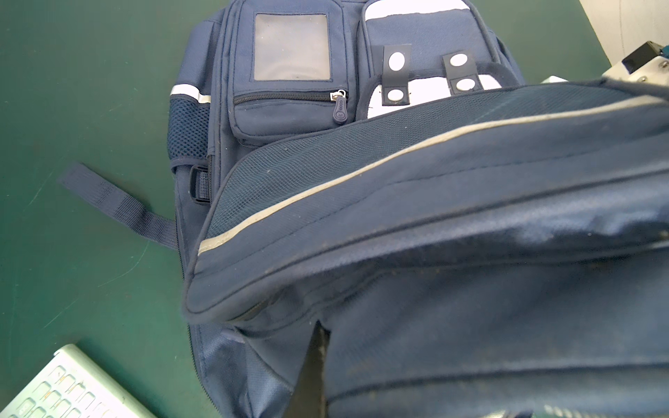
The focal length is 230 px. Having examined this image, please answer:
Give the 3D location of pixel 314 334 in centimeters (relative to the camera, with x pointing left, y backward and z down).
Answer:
(0.7, -8.9, 4.6)

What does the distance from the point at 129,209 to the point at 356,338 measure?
0.26 m

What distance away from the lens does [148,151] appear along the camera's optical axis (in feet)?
0.82

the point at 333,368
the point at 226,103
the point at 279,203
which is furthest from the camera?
the point at 226,103

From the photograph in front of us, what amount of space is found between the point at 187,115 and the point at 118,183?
0.10 metres

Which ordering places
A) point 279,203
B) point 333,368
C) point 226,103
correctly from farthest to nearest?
point 226,103 → point 279,203 → point 333,368

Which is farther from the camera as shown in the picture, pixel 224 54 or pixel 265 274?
pixel 224 54

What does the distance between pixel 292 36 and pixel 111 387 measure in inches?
13.42

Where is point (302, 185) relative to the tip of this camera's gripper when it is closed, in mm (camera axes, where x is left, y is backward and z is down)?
(15, -24, -59)

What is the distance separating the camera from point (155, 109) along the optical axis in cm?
26.0

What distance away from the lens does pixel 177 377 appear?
0.22m

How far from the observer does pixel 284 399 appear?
0.582ft

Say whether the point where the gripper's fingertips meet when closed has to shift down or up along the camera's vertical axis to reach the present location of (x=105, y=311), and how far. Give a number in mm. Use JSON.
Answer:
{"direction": "down", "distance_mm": 42}

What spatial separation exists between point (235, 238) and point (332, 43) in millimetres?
211

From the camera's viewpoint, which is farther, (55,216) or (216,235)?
(55,216)

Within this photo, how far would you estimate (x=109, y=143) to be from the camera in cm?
24.4

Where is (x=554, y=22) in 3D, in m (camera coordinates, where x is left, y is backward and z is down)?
(-0.421, -0.441, -0.324)

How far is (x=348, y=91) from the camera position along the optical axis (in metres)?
0.22

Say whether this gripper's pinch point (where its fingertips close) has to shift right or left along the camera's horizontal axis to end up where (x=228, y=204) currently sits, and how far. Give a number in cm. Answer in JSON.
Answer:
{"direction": "left", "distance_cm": 5.4}

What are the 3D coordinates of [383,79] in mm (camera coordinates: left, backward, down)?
(-44, -202, -100)

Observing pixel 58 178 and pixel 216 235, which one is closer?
pixel 216 235

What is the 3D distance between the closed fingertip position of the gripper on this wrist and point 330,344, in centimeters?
2.0

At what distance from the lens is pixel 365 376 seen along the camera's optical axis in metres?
0.06

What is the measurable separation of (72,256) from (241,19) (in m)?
0.27

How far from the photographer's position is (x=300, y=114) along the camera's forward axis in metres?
0.21

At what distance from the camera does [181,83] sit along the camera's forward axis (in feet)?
0.72

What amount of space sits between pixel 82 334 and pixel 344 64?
33.5 cm
